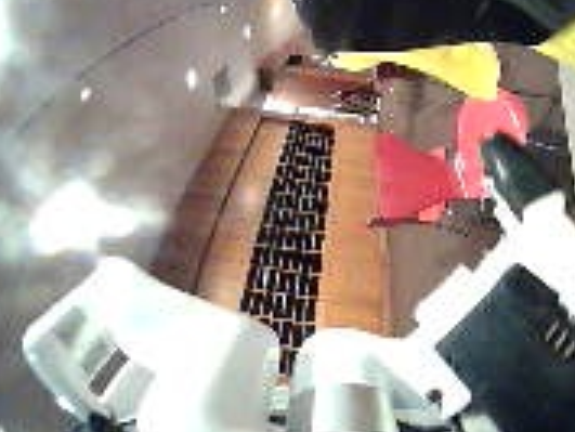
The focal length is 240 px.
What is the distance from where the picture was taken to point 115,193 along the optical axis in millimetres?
2223

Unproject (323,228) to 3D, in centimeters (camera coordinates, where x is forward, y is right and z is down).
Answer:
(323.2, 46.3, 17.5)

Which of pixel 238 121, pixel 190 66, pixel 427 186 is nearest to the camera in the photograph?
pixel 427 186

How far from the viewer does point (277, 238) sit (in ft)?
10.461

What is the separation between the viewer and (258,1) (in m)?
3.692

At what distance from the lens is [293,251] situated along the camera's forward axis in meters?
3.093

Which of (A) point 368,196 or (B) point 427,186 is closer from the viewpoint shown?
(B) point 427,186

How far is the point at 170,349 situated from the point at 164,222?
3283 mm

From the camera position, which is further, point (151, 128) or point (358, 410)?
point (151, 128)

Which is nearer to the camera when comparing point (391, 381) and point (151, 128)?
point (391, 381)

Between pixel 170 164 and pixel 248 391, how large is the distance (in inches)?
129.85

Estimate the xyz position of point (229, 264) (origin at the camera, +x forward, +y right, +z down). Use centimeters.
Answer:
(296.4, -71.1, 58.1)

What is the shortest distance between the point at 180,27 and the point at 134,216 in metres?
2.192

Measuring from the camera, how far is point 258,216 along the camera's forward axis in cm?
329.6

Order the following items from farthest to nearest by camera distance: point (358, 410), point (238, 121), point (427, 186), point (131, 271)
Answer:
point (238, 121), point (427, 186), point (131, 271), point (358, 410)

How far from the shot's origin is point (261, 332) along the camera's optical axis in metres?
0.222

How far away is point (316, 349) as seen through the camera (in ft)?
0.733

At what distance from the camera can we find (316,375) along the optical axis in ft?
0.628

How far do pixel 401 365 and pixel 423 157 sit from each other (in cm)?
103.1

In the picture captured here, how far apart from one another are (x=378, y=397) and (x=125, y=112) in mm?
2786

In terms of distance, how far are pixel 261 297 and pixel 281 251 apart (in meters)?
0.603

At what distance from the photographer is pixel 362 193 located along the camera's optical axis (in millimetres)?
3427

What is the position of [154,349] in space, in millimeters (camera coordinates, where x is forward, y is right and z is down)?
(185, -116, 111)
